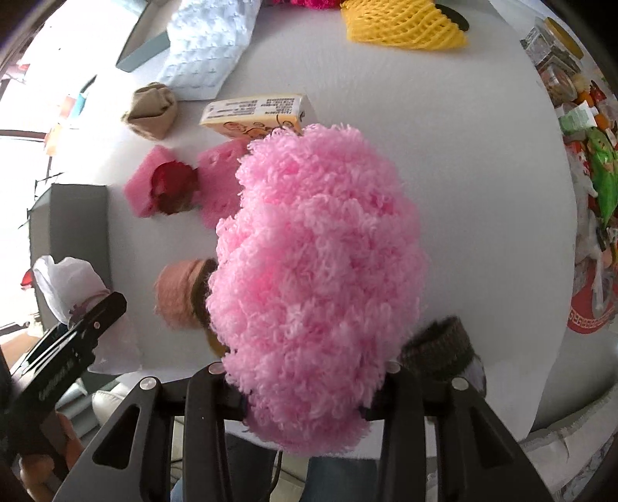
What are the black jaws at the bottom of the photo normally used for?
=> gripping and picking up objects
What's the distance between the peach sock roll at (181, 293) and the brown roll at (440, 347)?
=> 7.5 in
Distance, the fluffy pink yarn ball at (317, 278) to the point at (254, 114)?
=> 4.5 in
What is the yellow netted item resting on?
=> the white table
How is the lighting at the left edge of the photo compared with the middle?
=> The upper left edge is very bright and washed out, while the middle is more evenly lit.
